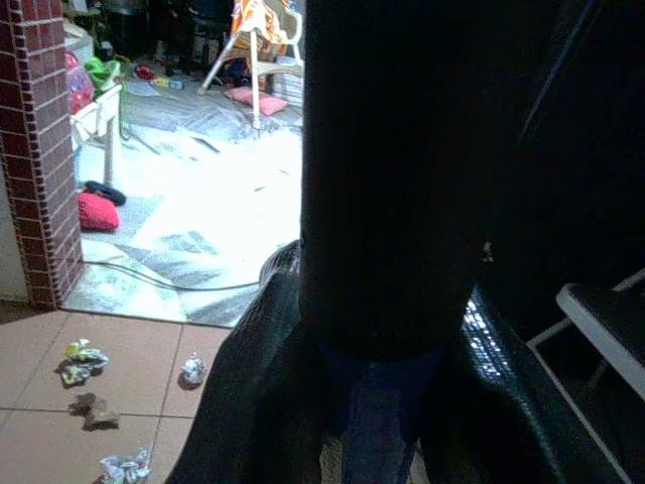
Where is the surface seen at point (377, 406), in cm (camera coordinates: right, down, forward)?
(0.8, 2.6, 6.2)

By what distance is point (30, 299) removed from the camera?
99.9cm

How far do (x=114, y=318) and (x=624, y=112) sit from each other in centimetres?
123.8

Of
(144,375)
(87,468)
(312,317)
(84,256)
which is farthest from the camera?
(84,256)

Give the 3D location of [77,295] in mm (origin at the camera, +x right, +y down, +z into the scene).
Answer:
(-641, 159, 1065)

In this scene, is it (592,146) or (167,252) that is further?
(167,252)

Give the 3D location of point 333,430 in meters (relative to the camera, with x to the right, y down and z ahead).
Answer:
(0.002, 0.032, 0.067)

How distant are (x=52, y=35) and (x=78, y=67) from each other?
315 mm

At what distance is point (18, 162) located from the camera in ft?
2.65

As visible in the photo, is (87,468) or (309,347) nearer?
(309,347)

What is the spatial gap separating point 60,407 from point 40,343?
184mm

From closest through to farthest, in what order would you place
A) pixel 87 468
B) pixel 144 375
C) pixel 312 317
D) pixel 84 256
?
pixel 312 317 < pixel 87 468 < pixel 144 375 < pixel 84 256

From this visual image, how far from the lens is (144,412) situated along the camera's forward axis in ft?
2.82

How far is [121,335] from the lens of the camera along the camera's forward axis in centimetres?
100.1

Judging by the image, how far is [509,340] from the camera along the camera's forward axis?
6.1 centimetres

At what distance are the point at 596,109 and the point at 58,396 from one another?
1241 millimetres

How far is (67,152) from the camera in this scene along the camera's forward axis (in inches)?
36.57

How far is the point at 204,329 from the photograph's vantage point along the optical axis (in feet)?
3.53

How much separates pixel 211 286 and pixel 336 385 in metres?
1.21

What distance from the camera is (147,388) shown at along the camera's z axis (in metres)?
0.91

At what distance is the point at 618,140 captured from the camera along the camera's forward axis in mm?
851

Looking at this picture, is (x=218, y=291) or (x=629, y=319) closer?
(x=629, y=319)

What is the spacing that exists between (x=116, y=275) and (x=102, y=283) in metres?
0.05
